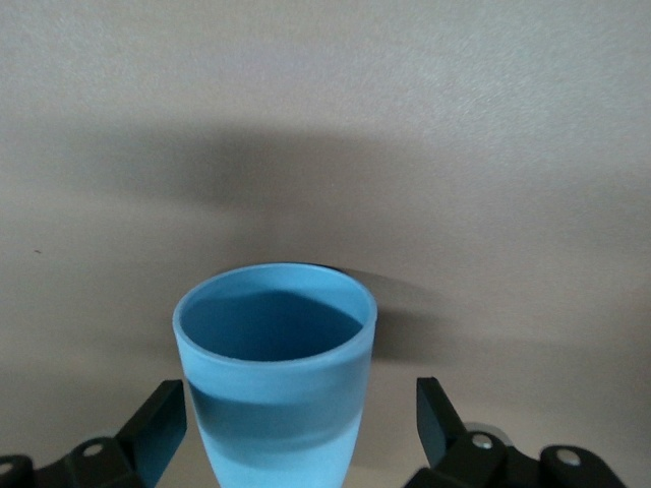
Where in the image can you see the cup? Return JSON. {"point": [275, 377]}
